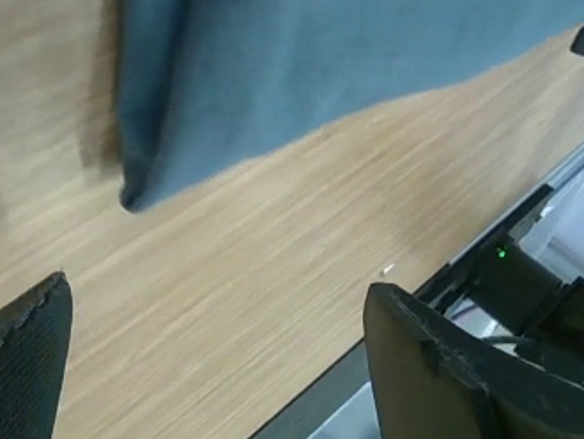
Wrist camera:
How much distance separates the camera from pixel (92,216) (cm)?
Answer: 17.7 centimeters
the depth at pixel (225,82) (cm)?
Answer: 14.7 centimeters
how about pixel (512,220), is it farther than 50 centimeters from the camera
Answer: yep
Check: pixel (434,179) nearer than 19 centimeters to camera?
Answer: nope
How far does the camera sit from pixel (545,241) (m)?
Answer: 0.910 meters
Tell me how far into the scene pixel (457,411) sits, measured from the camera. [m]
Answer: 0.091 meters
